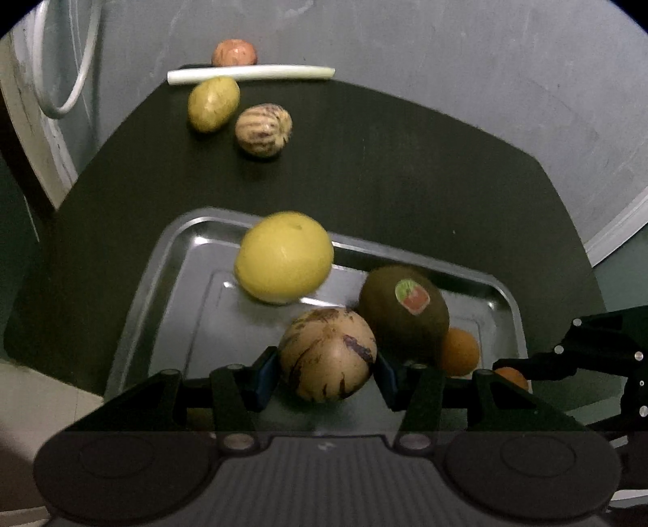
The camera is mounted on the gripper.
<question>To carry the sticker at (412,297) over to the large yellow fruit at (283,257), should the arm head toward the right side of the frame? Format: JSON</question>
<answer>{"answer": "no"}</answer>
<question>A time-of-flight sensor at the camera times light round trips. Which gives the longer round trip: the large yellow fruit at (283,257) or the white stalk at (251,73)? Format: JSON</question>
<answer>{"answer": "the white stalk"}</answer>
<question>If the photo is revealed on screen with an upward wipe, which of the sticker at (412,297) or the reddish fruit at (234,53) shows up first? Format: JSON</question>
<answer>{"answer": "the sticker"}</answer>
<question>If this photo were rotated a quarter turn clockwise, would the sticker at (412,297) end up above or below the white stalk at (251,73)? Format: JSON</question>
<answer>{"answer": "below"}</answer>
